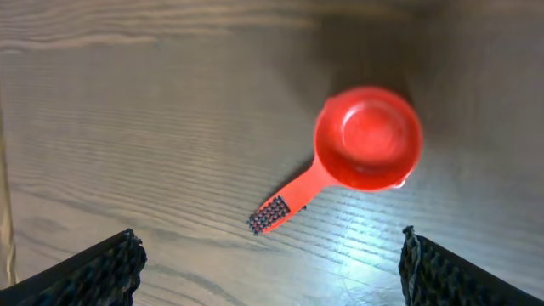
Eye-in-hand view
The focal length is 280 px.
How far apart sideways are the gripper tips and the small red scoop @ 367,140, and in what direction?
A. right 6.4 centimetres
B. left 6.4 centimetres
A. right 6.4 centimetres
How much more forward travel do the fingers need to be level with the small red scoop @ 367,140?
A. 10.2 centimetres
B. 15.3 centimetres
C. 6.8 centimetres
A. 10.2 centimetres
